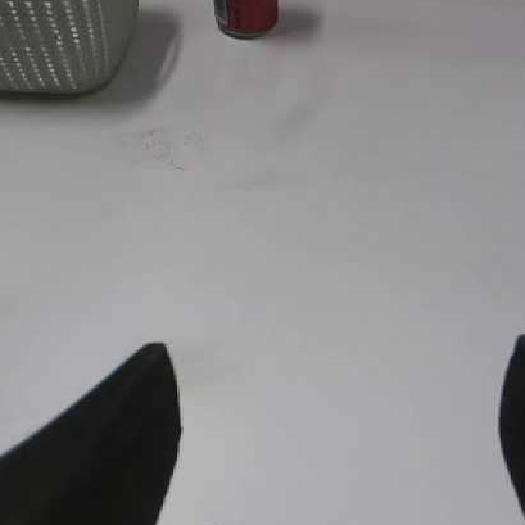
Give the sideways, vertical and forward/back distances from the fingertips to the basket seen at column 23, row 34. Left: 206 millimetres / up: 36 millimetres / forward: 352 millimetres
